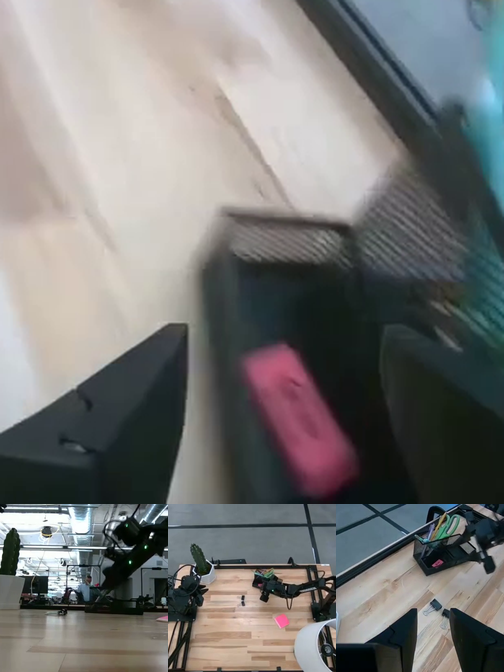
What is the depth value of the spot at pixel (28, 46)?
23.7 centimetres

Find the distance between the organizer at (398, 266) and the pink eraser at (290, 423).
6.7 centimetres

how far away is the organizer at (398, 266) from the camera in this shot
18.9 centimetres

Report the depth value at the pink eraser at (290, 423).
18.4 centimetres

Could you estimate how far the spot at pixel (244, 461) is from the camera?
17.2 centimetres

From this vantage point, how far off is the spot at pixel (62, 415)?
6.6 centimetres

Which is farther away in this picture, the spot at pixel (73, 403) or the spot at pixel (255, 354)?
the spot at pixel (255, 354)

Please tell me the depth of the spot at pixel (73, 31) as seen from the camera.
25.2 centimetres

